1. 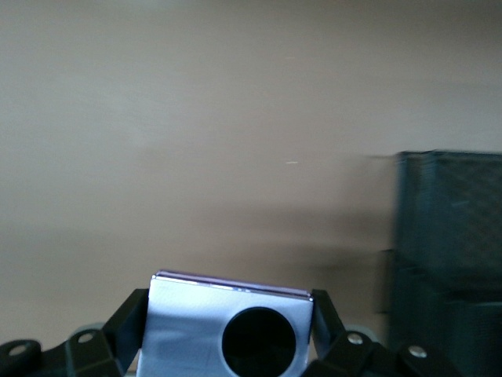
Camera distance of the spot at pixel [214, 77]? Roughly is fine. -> 39 centimetres
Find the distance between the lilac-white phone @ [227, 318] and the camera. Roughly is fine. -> 13 centimetres
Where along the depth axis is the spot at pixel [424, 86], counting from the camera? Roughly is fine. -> 40 centimetres
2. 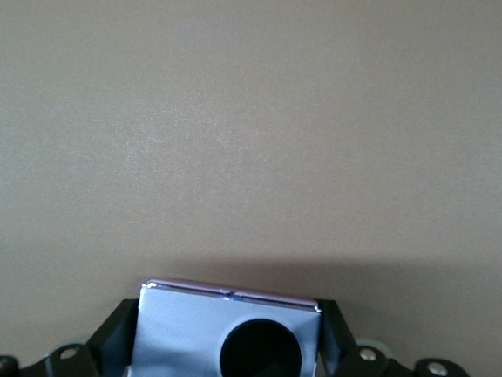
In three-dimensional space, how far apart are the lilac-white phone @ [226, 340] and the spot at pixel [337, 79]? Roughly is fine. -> 13 centimetres
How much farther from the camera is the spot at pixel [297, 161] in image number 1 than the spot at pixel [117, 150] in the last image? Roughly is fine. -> 24 centimetres
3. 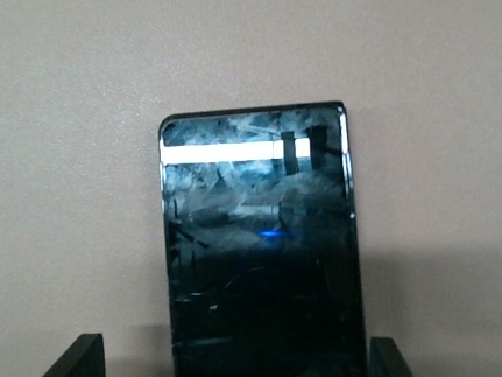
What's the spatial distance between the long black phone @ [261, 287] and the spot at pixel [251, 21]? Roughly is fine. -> 11 centimetres
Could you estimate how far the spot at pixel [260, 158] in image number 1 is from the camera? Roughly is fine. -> 40 centimetres
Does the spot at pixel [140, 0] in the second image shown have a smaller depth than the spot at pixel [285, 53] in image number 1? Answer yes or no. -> yes
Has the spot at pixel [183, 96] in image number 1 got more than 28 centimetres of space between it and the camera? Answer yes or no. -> yes
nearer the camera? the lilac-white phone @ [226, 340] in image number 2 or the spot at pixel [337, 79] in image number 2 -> the lilac-white phone @ [226, 340] in image number 2
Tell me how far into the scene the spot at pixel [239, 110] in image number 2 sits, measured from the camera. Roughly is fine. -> 16 centimetres
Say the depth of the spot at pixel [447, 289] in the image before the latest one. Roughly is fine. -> 15 centimetres
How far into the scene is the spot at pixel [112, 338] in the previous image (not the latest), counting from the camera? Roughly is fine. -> 12 centimetres
